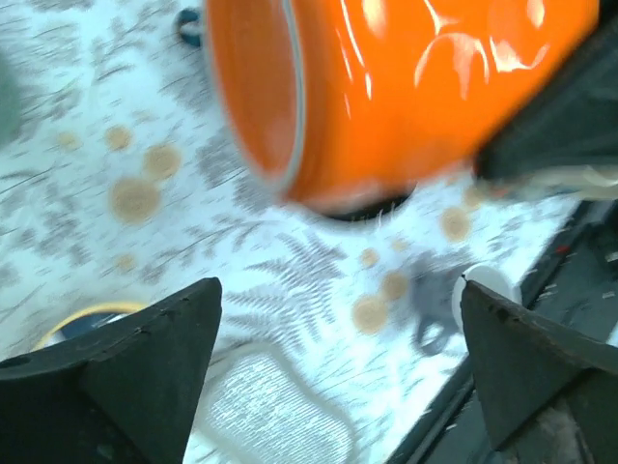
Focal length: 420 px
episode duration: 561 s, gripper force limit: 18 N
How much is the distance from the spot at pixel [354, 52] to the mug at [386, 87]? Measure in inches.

0.4 inches

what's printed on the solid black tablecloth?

The tablecloth isn't solid black; it's a light one with grey leaf prints and tan dots.

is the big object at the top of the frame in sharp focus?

No, it's blurry.

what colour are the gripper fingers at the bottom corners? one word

Black

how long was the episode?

The episode lasted 561 s.

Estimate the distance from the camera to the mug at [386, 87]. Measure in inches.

3.6 inches

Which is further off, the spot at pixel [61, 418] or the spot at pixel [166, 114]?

the spot at pixel [166, 114]

